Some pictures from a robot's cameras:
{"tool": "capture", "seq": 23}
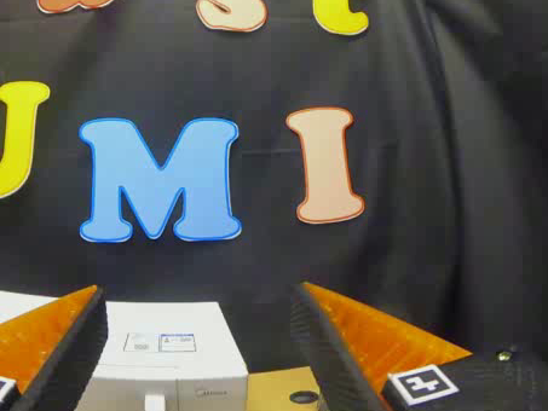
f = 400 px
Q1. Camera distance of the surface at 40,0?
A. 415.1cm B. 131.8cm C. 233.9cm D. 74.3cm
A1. D

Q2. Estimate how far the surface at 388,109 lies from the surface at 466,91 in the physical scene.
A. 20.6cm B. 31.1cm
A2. A

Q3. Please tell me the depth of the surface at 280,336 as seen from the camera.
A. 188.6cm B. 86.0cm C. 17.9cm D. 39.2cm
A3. B

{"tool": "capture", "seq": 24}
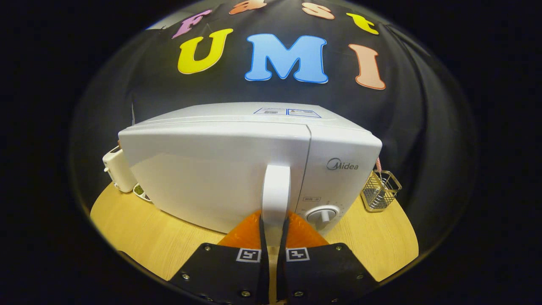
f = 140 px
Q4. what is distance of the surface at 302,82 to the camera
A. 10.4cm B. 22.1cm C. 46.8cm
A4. C

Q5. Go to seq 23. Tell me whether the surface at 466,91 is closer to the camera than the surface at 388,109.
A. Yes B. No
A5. A

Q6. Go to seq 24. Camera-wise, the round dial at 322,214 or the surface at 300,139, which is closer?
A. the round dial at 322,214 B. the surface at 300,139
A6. B

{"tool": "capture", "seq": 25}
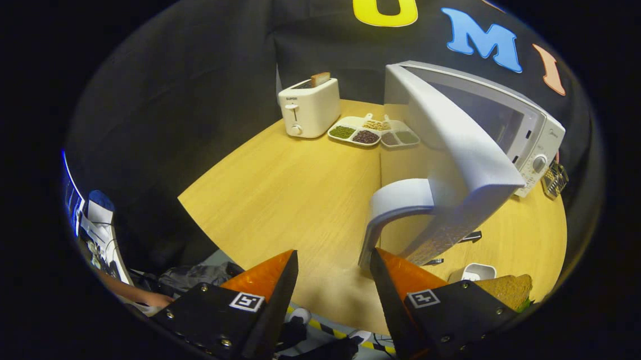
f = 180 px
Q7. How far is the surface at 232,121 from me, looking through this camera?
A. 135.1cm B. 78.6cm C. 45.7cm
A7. B

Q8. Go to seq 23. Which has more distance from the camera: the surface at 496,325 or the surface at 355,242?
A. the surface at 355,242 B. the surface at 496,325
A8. A

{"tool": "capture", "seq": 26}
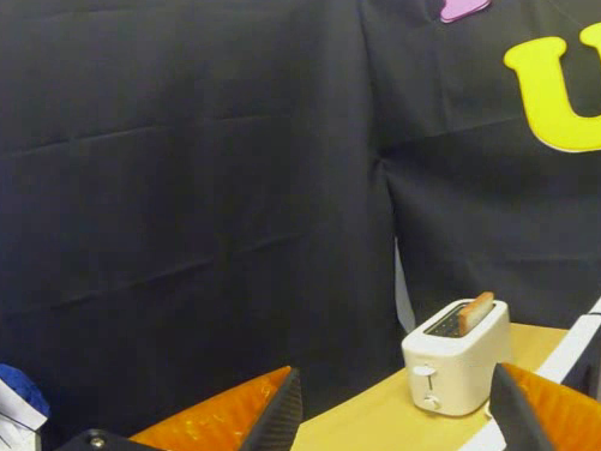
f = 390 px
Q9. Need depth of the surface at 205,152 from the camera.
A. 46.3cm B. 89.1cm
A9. B

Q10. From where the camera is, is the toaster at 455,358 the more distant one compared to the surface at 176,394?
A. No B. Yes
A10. A

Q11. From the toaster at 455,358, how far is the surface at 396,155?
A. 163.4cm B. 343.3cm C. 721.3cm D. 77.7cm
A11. D

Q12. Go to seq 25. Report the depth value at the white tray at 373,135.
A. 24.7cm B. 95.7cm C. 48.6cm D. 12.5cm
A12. C

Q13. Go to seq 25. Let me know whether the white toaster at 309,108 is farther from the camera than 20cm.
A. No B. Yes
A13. B

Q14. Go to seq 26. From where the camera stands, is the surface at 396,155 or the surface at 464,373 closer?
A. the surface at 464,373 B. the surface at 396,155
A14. A

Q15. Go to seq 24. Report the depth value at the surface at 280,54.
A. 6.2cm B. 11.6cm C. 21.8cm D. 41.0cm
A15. D

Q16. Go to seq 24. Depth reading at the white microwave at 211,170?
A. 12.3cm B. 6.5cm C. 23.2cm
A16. A

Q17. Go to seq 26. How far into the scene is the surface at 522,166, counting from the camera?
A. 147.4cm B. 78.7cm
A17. B

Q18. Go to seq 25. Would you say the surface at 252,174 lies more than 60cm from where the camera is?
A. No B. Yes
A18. A

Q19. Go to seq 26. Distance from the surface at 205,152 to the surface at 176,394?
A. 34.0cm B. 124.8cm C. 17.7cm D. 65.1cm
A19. D

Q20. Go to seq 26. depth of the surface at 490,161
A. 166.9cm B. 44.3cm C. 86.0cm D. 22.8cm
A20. C

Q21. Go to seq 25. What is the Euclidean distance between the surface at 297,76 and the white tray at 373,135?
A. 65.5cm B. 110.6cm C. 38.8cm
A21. A

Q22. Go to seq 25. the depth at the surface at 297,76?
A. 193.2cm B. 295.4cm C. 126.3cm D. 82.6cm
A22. D

